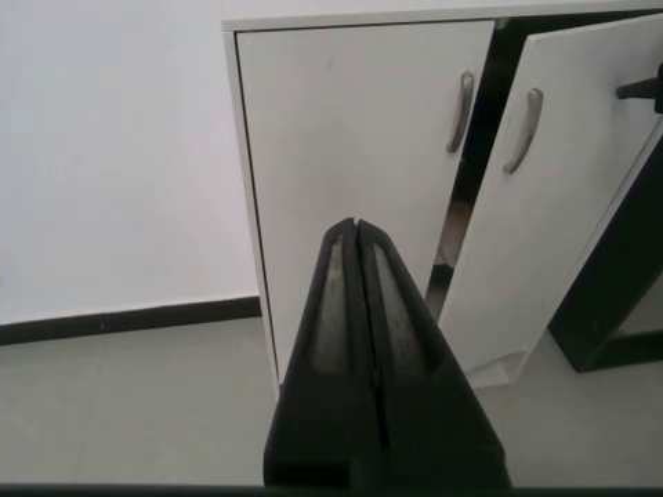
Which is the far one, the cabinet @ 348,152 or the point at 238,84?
The cabinet @ 348,152, it's more distant.
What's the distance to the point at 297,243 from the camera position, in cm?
The point at 297,243 sits about 49.9 cm away.
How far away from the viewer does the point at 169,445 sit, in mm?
Estimated at 771 mm.
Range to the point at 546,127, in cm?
I'd say 44.6 cm.
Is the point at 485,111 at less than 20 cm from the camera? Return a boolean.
false
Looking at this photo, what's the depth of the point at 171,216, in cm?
Around 74.9 cm.
